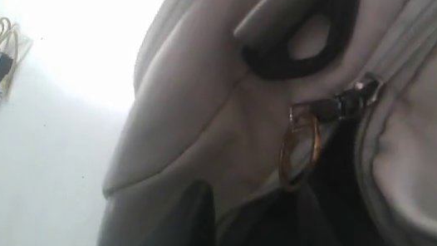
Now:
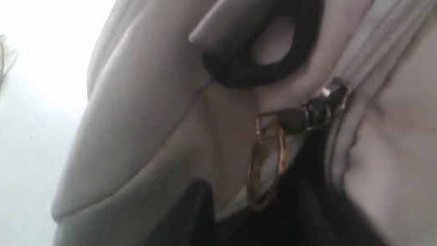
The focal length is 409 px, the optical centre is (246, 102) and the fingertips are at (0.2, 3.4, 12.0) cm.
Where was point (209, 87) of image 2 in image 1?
[246, 79]
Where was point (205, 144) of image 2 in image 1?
[241, 130]
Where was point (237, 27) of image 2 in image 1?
[275, 23]
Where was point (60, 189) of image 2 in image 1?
[113, 165]
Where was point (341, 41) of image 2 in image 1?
[374, 39]
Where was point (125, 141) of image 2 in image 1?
[171, 125]
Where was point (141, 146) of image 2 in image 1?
[185, 130]
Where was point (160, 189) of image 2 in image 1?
[200, 170]
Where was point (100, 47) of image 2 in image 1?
[149, 40]
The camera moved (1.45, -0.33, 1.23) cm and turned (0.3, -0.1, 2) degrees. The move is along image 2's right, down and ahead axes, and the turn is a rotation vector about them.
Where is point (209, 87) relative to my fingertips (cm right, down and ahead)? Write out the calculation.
Match in image 1: (246, 79)
Lens distortion: small
Corrected for the turn = (246, 79) rotated by (-0.3, 0.1, -2) degrees = (246, 81)
Disparity in x = 246 - 209 = 37 px
Pixels from centre = 246 - 246 = 0 px
Depth = (focal length · move right - pixels from centre · move ahead) / disparity = (409 · 1.45 - 0 · 1.23) / 37 = (593.05 - 0) / 37 = 593.05 / 37 = 16.0 cm
Right of the camera = (x - centre x) · depth / focal length = (209 - 246) · 16.0 / 409 = -1.4 cm
Down from the camera = (y - centre y) · depth / focal length = (87 - 102) · 16.0 / 409 = -0.6 cm
Offset = (right, down, depth) - fingertips = (-1.4, -0.6, 16.0) - (0.2, 3.4, 12.0) = (-1.6, -4.0, 4.0) cm
Would closing now pinch that exact spot? no
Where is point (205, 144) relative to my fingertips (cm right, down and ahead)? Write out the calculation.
Match in image 1: (241, 130)
Lens distortion: small
Corrected for the turn = (241, 130) rotated by (-0.3, 0.1, -2) degrees = (243, 132)
Disparity in x = 243 - 205 = 38 px
Pixels from centre = 243 - 246 = -3 px
Depth = (focal length · move right - pixels from centre · move ahead) / disparity = (409 · 1.45 - (-3) · 1.23) / 38 = (593.05 - (-3.69)) / 38 = 596.74 / 38 = 15.7 cm
Right of the camera = (x - centre x) · depth / focal length = (205 - 246) · 15.7 / 409 = -1.6 cm
Down from the camera = (y - centre y) · depth / focal length = (144 - 102) · 15.7 / 409 = 1.6 cm
Offset = (right, down, depth) - fingertips = (-1.6, 1.6, 15.7) - (0.2, 3.4, 12.0) = (-1.8, -1.8, 3.7) cm
Would closing now pinch that exact spot? no
